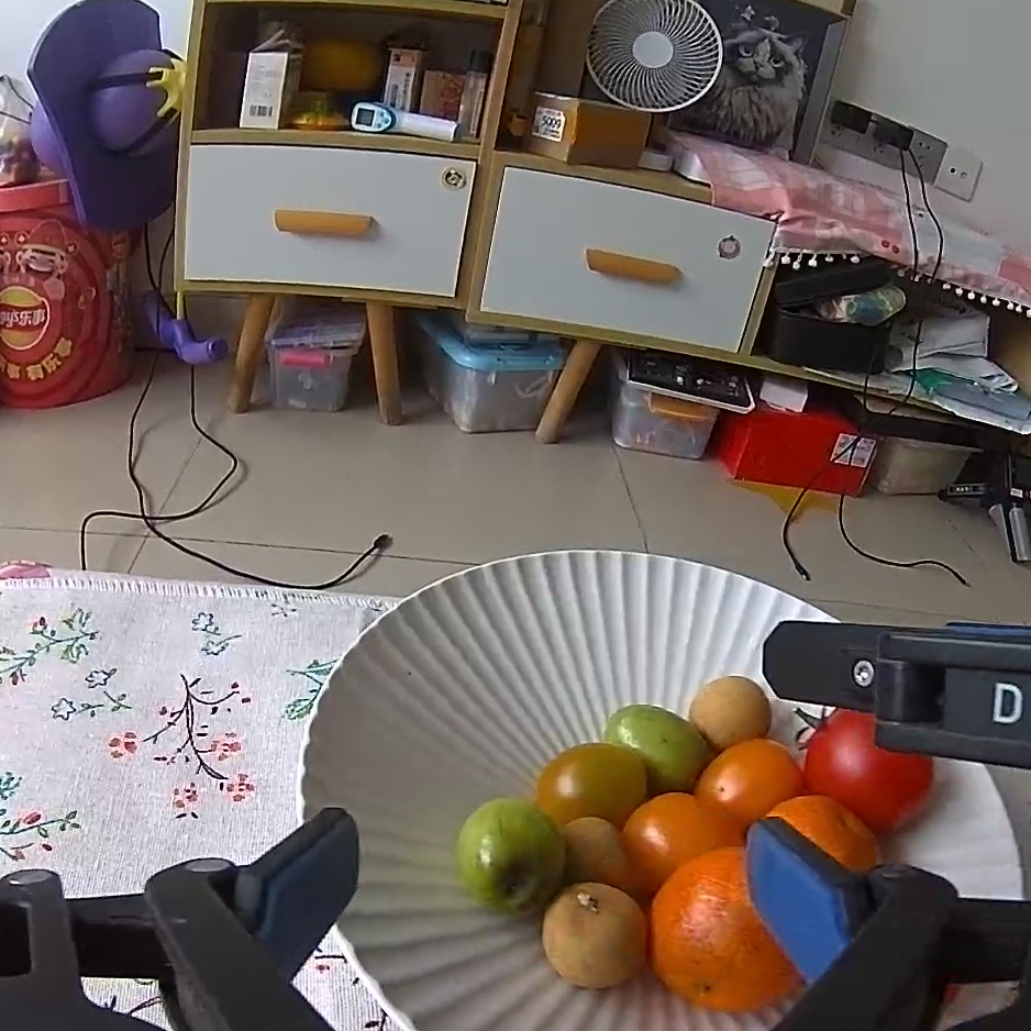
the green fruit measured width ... 26 millimetres
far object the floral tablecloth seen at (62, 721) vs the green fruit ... the floral tablecloth
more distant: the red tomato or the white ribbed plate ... the white ribbed plate
